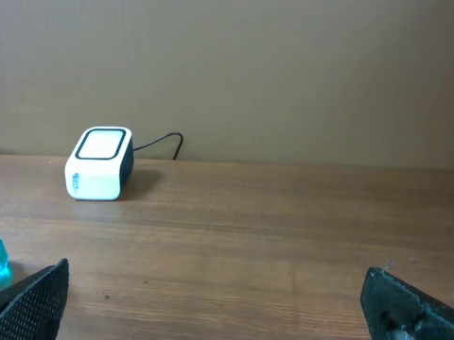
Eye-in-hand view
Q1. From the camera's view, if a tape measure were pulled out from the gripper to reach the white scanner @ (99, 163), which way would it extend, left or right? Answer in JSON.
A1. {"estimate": "left"}

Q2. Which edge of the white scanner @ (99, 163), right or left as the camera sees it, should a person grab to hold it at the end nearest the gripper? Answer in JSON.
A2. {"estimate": "right"}

